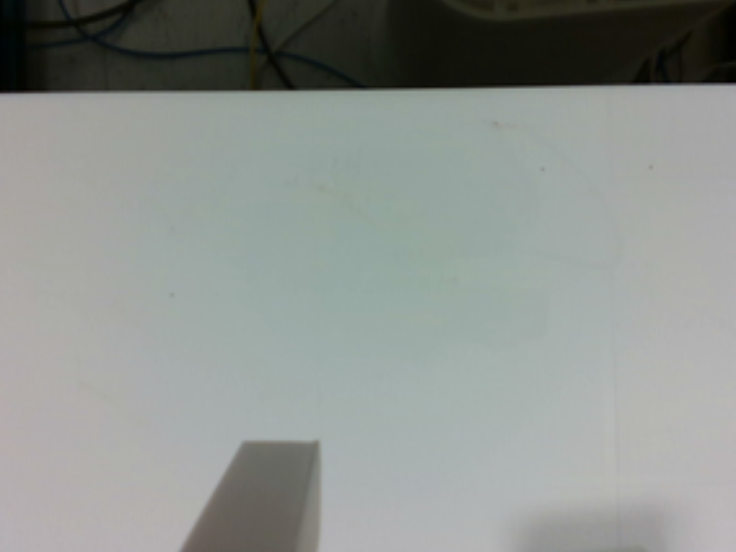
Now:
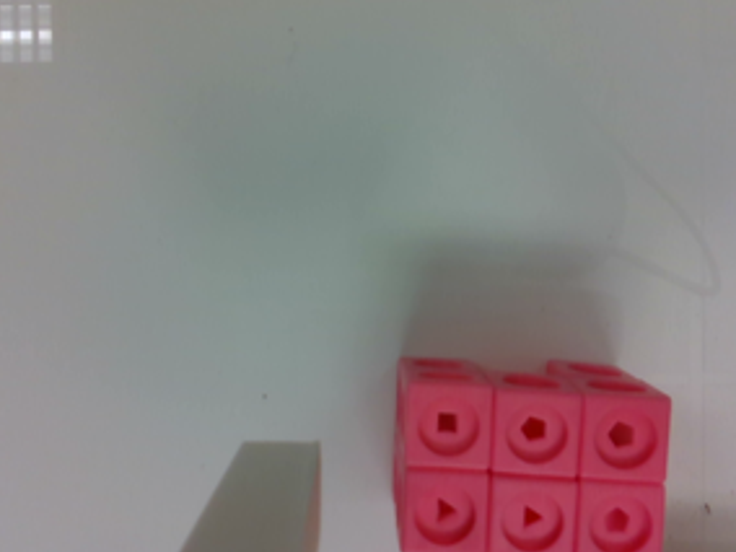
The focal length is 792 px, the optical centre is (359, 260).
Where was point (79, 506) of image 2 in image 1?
out of view
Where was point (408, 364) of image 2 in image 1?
out of view
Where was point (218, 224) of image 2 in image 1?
out of view
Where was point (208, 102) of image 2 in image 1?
out of view
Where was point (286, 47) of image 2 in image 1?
out of view
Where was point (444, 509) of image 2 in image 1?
out of view
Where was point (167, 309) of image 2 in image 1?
out of view
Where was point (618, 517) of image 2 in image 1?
out of view
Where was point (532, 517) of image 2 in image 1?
out of view
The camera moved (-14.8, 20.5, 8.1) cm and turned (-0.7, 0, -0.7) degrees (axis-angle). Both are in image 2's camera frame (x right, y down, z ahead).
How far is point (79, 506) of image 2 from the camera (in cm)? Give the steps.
Same point in image 1: out of view, so can't triangulate
Depth: about 21.7 cm
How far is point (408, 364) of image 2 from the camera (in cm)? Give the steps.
Same point in image 1: out of view, so can't triangulate
Depth: about 20.6 cm
